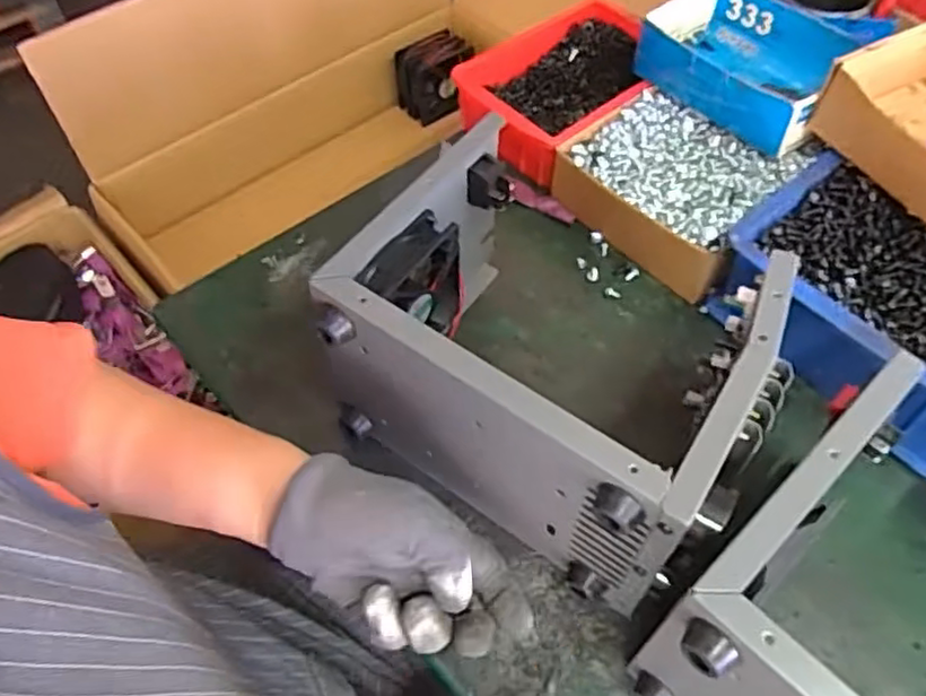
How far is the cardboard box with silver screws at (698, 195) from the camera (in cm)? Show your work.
Opposite edges: (809, 150), (685, 300)
Physical size ~ 16.1 cm
Size in pixels = sqrt((809 - 685)**2 + (300 - 150)**2) = 195 px
Focal length ~ 740 px
Depth = focal length * physical size / size in pixels = 740 * 16.1 / 195 = 61.1 cm
